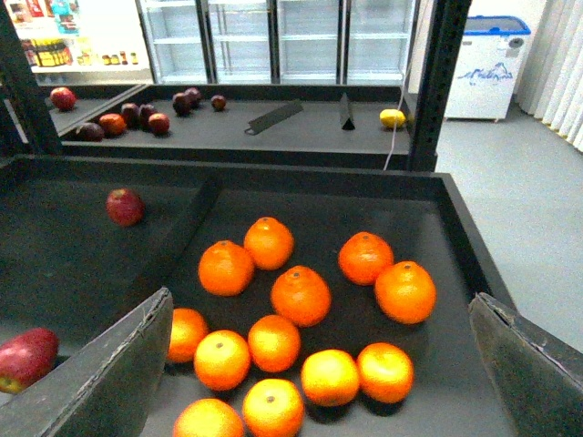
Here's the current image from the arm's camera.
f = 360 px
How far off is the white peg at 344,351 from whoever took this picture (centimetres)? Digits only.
white peg not visible
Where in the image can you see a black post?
438,82
